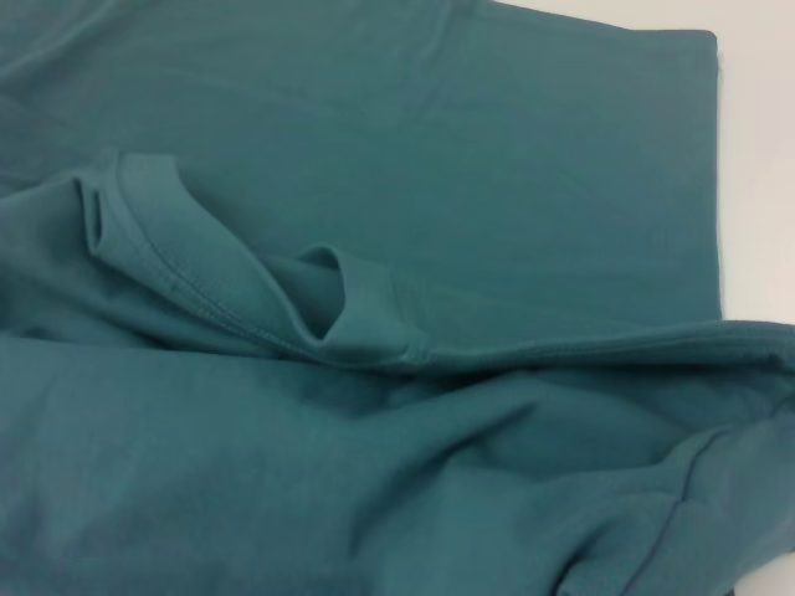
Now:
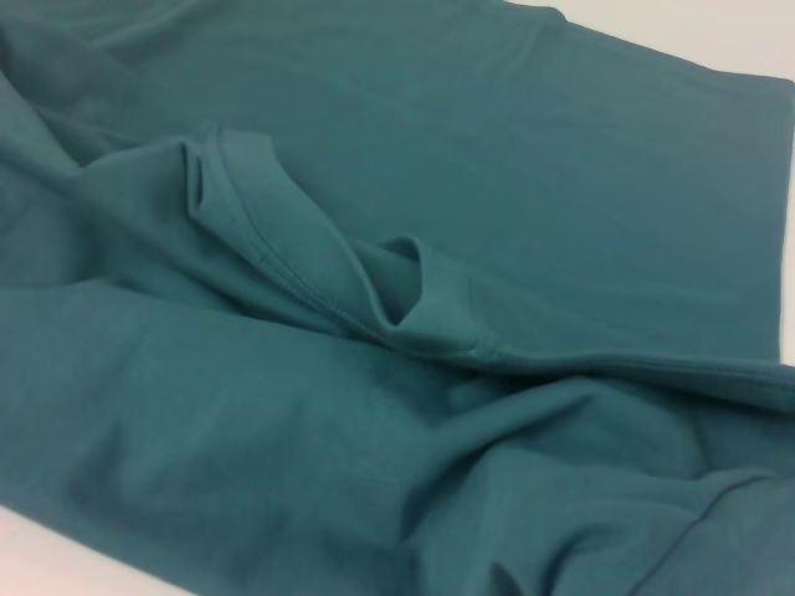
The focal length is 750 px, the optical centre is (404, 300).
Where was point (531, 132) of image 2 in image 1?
[450, 117]
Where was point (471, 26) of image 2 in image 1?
[381, 15]
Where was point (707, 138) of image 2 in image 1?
[630, 101]
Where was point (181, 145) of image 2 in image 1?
[75, 180]
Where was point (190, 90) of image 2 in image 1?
[89, 117]
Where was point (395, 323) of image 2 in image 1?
[320, 337]
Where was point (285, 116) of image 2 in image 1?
[191, 132]
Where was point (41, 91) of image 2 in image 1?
out of view
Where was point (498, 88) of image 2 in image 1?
[413, 76]
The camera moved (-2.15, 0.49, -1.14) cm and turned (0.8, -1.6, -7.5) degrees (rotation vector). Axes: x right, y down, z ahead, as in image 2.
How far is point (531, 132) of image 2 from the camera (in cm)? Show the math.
In image 1: (450, 117)
Lens distortion: small
Without the rotation = (450, 117) rotated by (-0.8, 1.6, 7.5) degrees = (494, 137)
Parallax in x = 494 - 531 = -37 px
Pixels from centre = 494 - 404 = 90 px
Depth = (focal length * move right - pixels from centre * move ahead) / parallax = (750 * (-2.15) - 90 * (-1.14)) / (-37) = (-1612.5 - (-102.6)) / (-37) = -1509.9 / (-37) = 40.8 cm
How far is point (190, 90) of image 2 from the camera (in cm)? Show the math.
In image 1: (89, 117)
Lens distortion: small
Without the rotation = (89, 117) rotated by (-0.8, 1.6, 7.5) degrees = (140, 92)
Parallax in x = 140 - 190 = -50 px
Pixels from centre = 140 - 404 = -264 px
Depth = (focal length * move right - pixels from centre * move ahead) / parallax = (750 * (-2.15) - (-264) * (-1.14)) / (-50) = (-1612.5 - 300.96) / (-50) = -1913.46 / (-50) = 38.3 cm
